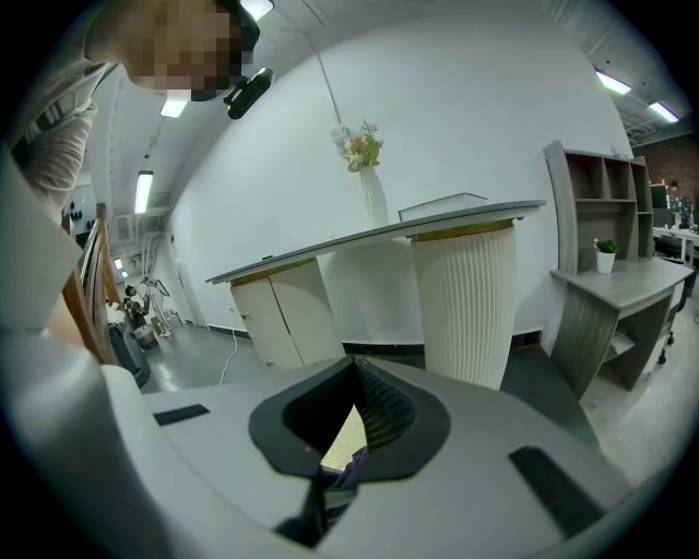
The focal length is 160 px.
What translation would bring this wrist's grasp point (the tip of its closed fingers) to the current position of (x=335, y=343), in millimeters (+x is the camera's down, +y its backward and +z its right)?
(252, -643, -79)

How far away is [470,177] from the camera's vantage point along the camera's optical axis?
59.7 cm

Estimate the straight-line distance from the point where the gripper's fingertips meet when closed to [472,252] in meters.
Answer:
0.33

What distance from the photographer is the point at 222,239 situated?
1363 millimetres

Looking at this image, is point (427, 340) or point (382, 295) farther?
point (382, 295)

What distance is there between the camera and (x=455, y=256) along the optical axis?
0.32 meters

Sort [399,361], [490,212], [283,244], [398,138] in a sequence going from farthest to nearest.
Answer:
1. [283,244]
2. [399,361]
3. [398,138]
4. [490,212]

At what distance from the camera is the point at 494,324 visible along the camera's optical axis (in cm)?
31.7

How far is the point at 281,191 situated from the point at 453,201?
1.05 m

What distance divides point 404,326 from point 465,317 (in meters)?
0.62

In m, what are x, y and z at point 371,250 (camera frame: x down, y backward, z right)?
(-0.151, -0.871, 0.095)

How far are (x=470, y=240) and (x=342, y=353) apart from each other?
739 mm

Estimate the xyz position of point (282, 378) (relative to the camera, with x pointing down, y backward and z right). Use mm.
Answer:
(52, -76, -38)

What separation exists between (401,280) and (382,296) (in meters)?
0.14

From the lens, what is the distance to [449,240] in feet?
1.03

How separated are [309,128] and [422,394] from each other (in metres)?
1.24

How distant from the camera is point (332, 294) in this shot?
3.401ft

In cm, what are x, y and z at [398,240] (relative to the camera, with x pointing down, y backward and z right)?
(-19.2, -80.7, 22.1)

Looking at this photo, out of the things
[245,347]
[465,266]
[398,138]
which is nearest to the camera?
[465,266]

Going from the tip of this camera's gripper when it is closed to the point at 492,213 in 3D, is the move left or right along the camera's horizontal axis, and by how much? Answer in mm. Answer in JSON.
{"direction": "right", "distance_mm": 226}

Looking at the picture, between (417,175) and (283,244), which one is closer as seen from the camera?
(417,175)

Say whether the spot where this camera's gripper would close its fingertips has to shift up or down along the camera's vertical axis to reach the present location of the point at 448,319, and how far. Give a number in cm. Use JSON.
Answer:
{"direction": "down", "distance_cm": 4.7}

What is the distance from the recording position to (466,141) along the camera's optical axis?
54.5 cm

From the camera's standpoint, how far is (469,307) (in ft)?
1.08

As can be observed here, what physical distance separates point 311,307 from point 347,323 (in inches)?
18.90

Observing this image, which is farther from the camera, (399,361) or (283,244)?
(283,244)

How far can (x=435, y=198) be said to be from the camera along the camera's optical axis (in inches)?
26.98
